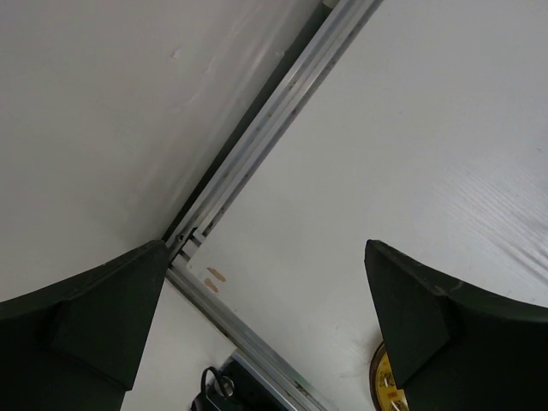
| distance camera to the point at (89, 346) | 3.5 in |
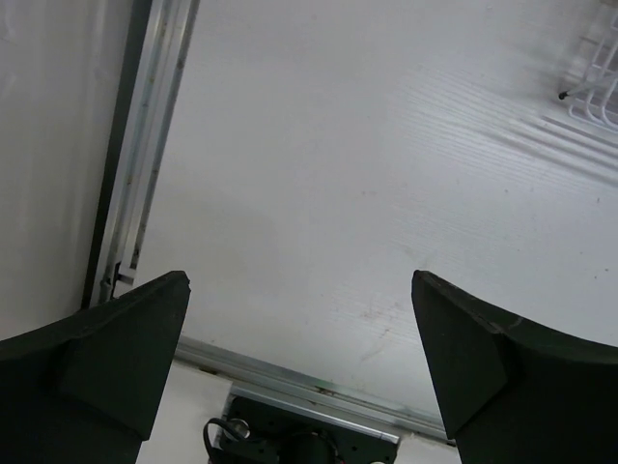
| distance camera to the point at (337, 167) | 14.4 in |
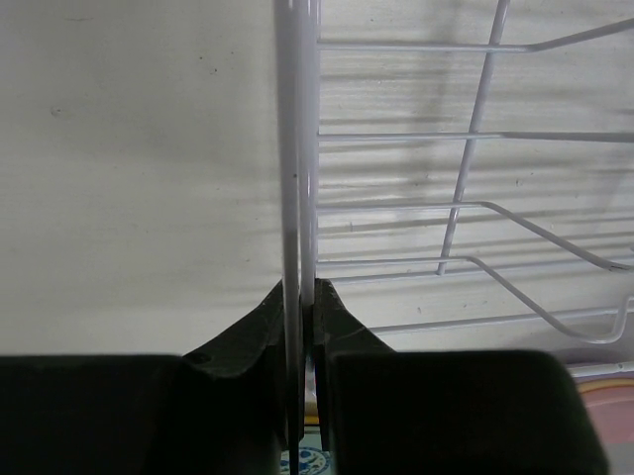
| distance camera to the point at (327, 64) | 5.9 in |
